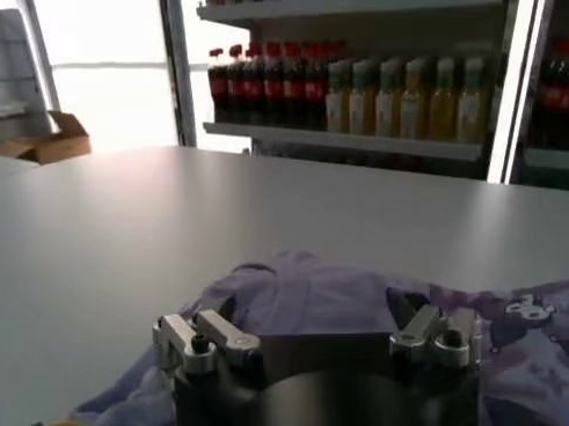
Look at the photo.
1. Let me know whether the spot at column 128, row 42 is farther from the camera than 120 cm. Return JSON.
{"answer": true}
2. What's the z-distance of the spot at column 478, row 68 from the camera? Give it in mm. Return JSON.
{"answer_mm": 903}
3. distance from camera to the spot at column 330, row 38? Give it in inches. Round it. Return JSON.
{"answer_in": 54}
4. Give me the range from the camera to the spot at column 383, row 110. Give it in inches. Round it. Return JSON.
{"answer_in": 41}
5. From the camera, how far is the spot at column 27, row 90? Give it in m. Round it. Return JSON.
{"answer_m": 2.85}
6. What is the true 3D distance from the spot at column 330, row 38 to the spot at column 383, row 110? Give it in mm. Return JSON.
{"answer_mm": 487}
